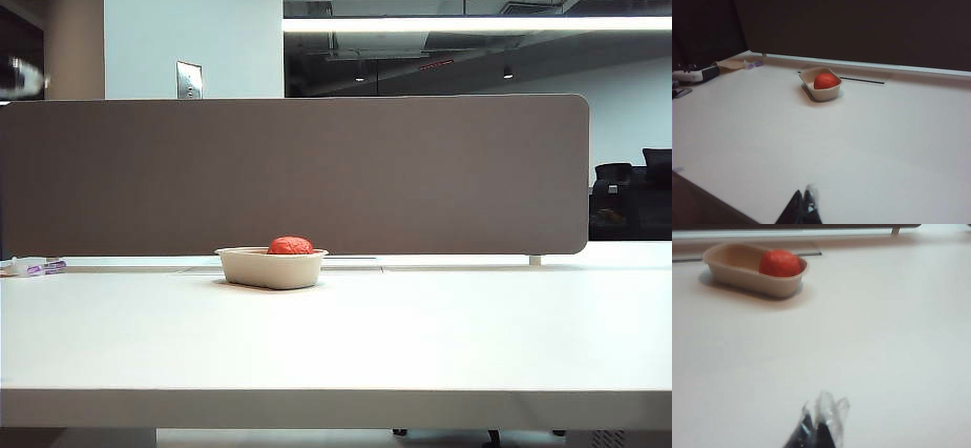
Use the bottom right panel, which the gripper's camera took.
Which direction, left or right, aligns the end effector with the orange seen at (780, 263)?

Left.

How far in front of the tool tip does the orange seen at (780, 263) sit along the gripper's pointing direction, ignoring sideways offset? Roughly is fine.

41 cm.

